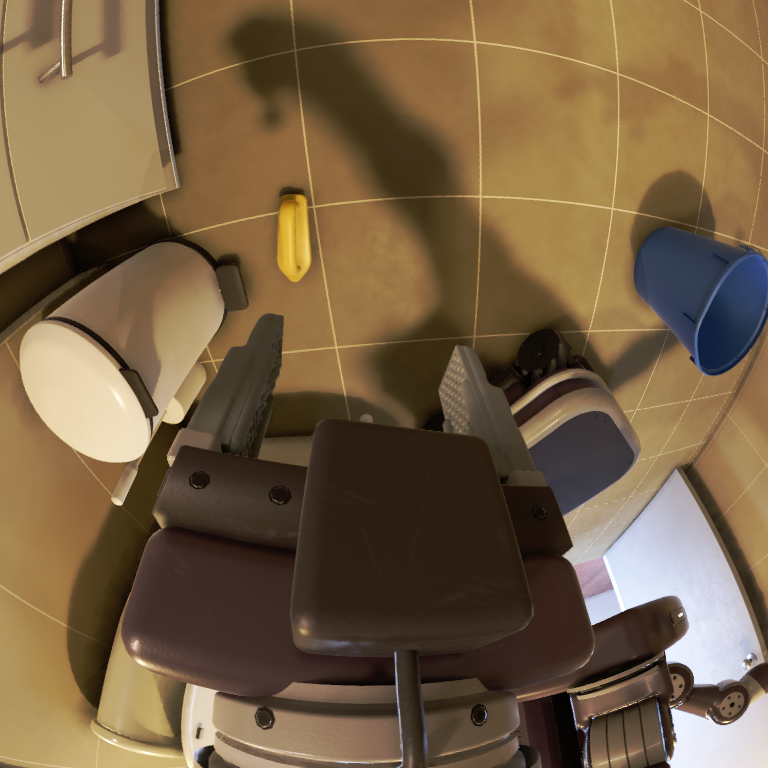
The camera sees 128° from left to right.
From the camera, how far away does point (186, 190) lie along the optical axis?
0.49m

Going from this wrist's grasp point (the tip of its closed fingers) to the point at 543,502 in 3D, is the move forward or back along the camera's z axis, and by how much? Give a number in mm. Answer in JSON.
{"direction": "back", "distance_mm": 80}

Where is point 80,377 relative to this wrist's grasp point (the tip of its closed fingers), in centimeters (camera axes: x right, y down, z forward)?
(-35.0, 0.6, 13.5)

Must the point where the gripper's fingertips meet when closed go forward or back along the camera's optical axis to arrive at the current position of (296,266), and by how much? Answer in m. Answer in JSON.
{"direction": "forward", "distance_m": 0.381}

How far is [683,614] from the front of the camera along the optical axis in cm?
29.4

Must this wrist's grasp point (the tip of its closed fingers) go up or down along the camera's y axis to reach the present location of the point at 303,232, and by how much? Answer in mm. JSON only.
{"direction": "up", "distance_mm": 247}

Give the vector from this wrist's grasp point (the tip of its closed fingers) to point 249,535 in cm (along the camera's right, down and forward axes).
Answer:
(-1.7, 4.2, -10.1)

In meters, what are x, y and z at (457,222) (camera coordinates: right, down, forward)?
(0.135, -0.296, 0.570)

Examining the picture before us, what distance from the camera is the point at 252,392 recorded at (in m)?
0.10

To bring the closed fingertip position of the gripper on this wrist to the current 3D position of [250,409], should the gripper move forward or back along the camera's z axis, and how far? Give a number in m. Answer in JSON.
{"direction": "back", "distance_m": 0.061}

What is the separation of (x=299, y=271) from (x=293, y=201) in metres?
0.13

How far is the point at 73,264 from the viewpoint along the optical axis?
1.752 feet

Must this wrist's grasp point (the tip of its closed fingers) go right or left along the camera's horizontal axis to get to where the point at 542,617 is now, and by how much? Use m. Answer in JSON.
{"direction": "right", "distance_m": 0.040}

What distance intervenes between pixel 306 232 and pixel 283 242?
0.185 feet

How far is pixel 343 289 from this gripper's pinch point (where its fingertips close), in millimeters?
523

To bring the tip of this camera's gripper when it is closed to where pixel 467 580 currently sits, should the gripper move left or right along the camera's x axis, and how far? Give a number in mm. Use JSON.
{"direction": "right", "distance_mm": 19}

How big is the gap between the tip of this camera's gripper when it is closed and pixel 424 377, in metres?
0.64

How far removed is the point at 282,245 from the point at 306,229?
0.194 ft

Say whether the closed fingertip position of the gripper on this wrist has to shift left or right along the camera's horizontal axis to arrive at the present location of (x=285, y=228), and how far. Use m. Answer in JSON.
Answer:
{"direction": "left", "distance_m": 0.148}

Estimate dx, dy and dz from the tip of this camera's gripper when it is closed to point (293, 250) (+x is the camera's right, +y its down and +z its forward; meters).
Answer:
(-0.139, -0.204, 0.358)
